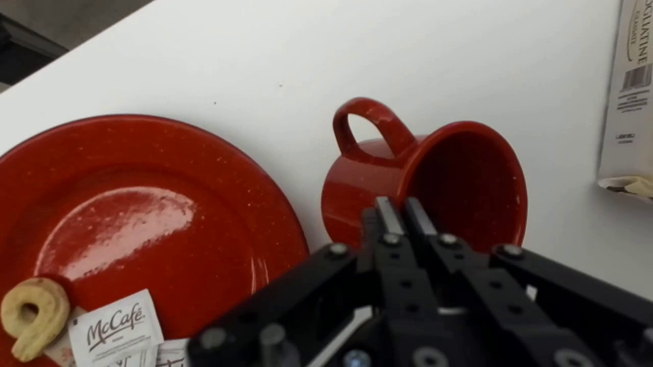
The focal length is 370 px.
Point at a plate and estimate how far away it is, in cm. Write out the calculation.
Location: (169, 218)
Opposite edges: (131, 293), (175, 121)
Size in the image = sqrt((175 - 131)**2 + (293 - 121)**2) = 178 px
Physical size ~ 13.6 cm
Distance = focal length * physical size / size in the image = 370 * 13.6 / 178 = 28.3 cm
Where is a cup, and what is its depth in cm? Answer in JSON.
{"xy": [357, 178], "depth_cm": 20.7}
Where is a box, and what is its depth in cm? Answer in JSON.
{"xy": [630, 112], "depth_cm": 29.5}
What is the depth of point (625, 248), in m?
0.332
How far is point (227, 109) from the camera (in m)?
0.288
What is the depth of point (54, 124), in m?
0.276
